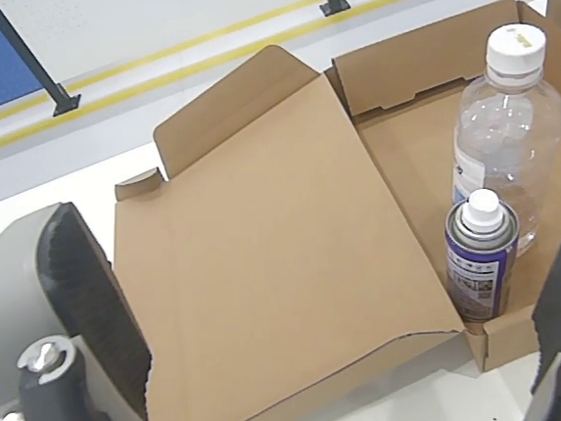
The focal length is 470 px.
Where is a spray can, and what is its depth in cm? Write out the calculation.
Location: (479, 256)
Endpoints: (446, 250), (514, 262)
Size in pixels = sqrt((514 - 446)**2 + (262 - 250)**2) = 69 px
True size ~ 4.2 cm
Distance = focal length * true size / size in pixels = 470 * 4.2 / 69 = 28.6 cm
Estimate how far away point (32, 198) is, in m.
0.571
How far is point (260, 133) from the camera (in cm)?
47.5
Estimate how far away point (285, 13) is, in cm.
241.2
